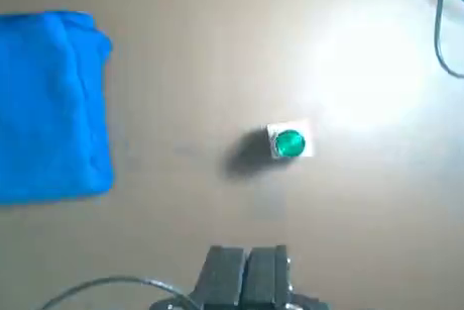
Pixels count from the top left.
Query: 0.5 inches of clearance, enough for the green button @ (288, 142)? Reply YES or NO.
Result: NO
